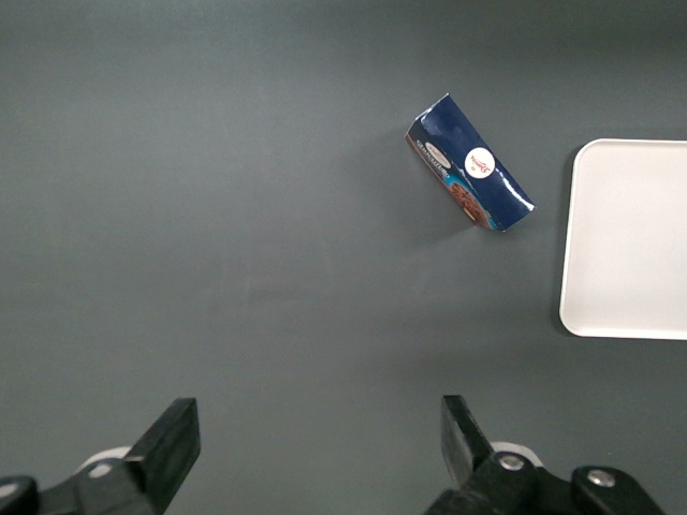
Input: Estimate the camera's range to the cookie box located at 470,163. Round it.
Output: 18 inches
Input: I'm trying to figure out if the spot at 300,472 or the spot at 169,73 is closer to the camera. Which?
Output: the spot at 169,73
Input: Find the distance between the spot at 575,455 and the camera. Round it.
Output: 24 inches
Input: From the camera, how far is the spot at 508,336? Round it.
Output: 23 inches
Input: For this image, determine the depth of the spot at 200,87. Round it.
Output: 21 inches
